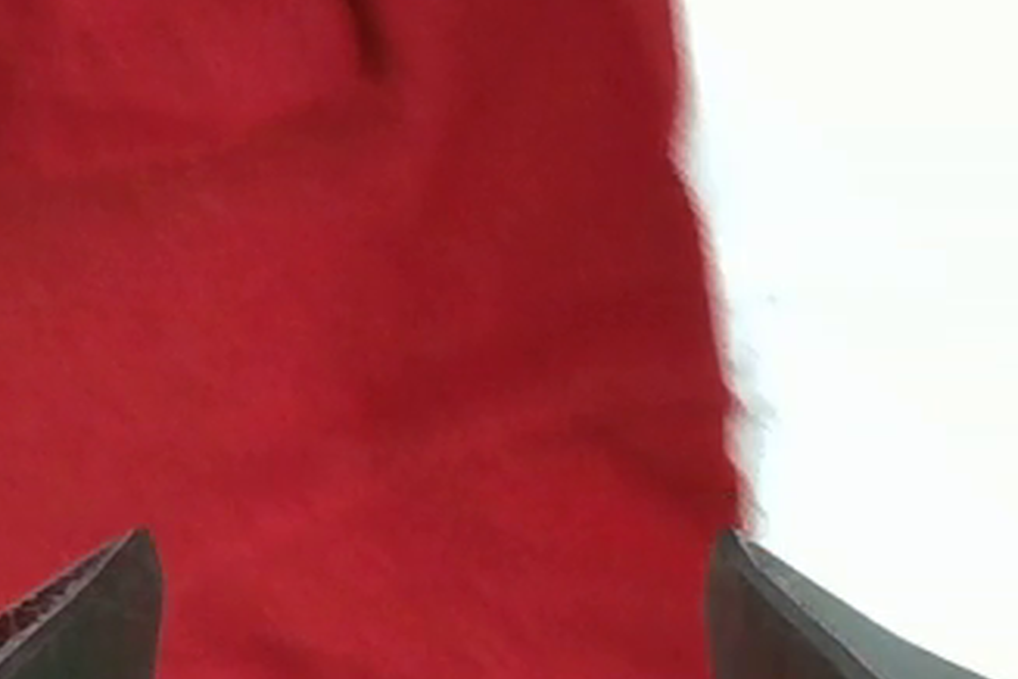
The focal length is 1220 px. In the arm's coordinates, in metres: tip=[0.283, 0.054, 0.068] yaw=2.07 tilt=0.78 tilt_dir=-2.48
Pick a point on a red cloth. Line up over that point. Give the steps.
Red cloth: at (51, 104)
Where the gripper would land: (483, 493)
Error right in the picture ≈ -0.068 m
Error up in the picture ≈ 0.065 m
Picture right, in the arm's axes = (cos(yaw), sin(yaw)) = (cos(2.07), sin(2.07)) = (-0.479, 0.878)
Picture up, in the arm's axes = (-sin(yaw), cos(yaw)) = (-0.878, -0.479)
Move = error right × picture right + error up × picture up = -0.068 × (-0.479, 0.878) + 0.065 × (-0.878, -0.479) = (-0.024, -0.091) m
Goal = tip + move = (0.283, 0.054) + (-0.024, -0.091) = (0.259, -0.037) m
Distance to move = √((-0.024)² + (-0.091)²) = 0.094 m
Already lined up (within 0.02 m)? 0.094 ≥ 0.02, so no
